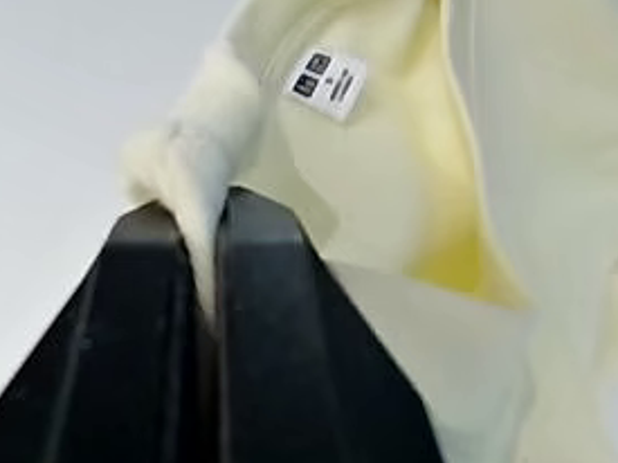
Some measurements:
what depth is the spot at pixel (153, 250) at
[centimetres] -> 7.4cm
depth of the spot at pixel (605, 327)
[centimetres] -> 26.9cm
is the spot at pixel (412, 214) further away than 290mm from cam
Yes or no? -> no
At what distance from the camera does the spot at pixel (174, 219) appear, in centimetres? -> 8.1cm
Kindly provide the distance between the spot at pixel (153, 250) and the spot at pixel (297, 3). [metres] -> 0.082m
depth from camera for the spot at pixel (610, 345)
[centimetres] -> 26.4cm
